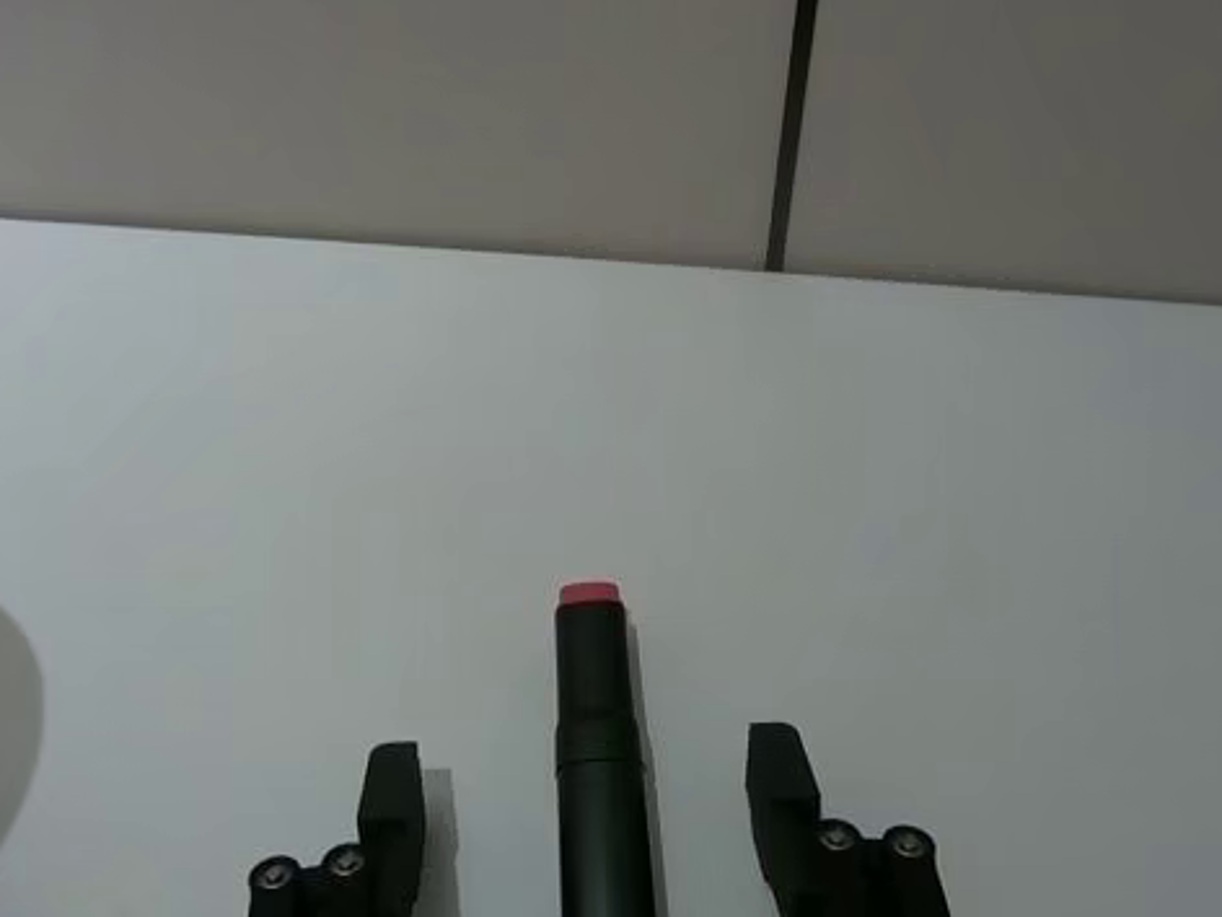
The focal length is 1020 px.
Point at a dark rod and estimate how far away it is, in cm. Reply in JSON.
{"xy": [607, 892], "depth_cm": 15.4}
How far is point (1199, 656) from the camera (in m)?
0.20
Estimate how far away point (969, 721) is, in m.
0.20
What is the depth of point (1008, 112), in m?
0.23
